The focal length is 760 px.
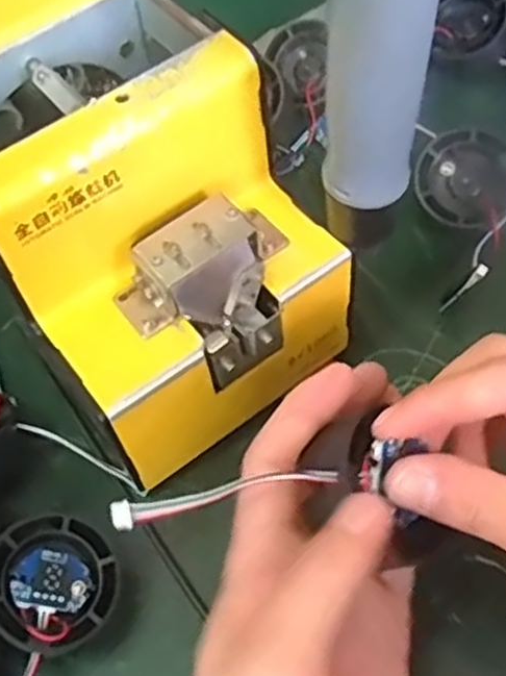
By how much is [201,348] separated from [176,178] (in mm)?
71

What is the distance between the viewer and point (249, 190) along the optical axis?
334mm

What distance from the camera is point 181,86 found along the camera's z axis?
11.21 inches

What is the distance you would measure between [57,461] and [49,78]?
177 mm

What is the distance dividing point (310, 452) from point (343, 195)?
0.331 ft

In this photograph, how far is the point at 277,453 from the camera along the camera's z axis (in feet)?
0.822

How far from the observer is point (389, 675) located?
24.7cm

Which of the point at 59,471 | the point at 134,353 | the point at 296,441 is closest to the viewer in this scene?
the point at 296,441

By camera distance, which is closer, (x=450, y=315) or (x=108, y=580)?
(x=108, y=580)

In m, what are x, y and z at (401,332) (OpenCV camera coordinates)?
(0.075, -0.003, 0.389)

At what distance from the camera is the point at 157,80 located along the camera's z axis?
286 mm

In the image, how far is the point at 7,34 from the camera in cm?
31.6

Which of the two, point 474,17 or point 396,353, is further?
point 474,17

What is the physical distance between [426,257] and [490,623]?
0.629 ft

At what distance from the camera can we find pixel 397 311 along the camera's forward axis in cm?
39.5

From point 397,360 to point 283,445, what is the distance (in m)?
0.139

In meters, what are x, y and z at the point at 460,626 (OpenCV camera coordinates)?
(0.082, 0.114, 0.303)

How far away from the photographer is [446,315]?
38.9 cm

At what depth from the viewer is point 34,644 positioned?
28.7 cm

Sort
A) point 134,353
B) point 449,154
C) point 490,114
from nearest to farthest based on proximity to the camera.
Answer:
point 134,353 → point 449,154 → point 490,114

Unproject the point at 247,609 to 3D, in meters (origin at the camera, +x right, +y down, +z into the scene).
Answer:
(-0.002, 0.077, 0.215)

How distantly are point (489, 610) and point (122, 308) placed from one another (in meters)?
0.191

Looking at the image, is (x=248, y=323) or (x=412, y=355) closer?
(x=248, y=323)
